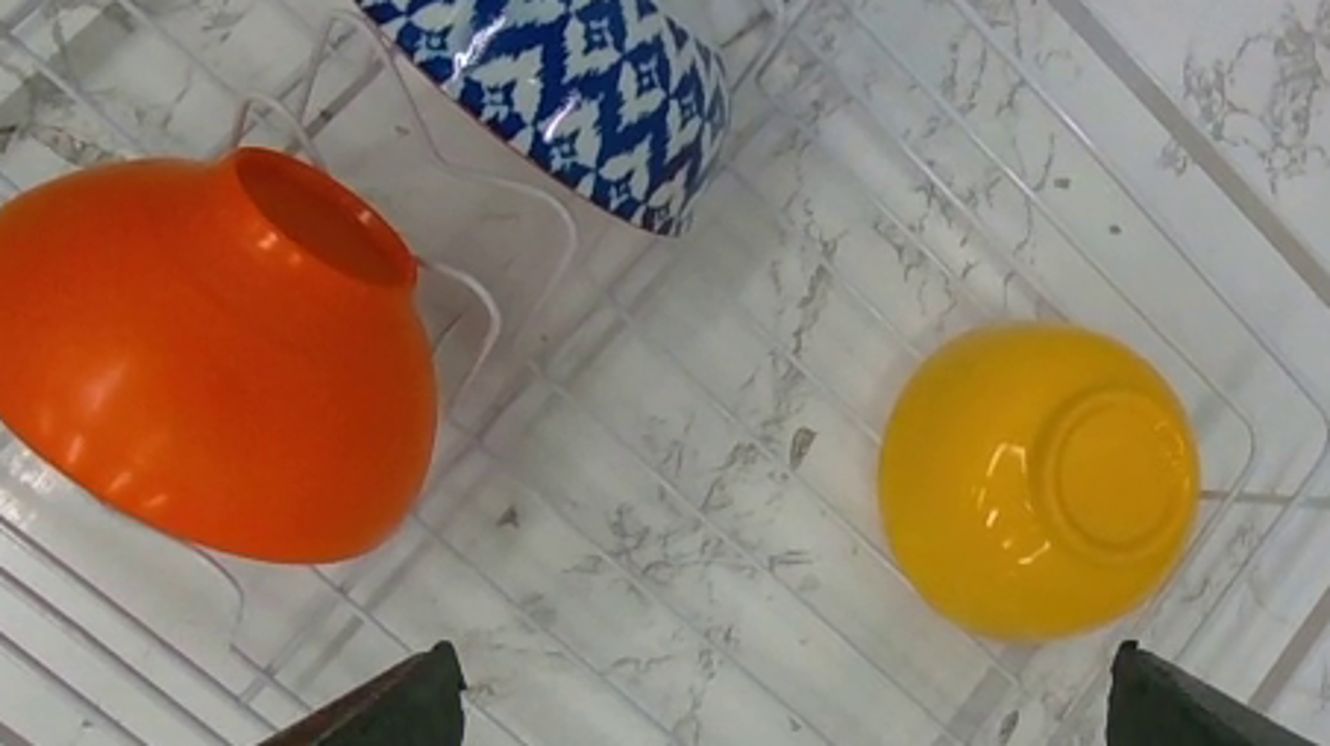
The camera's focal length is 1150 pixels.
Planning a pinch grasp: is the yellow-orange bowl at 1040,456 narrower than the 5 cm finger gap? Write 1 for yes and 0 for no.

0

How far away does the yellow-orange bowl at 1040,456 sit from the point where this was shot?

Roughly 341 mm.

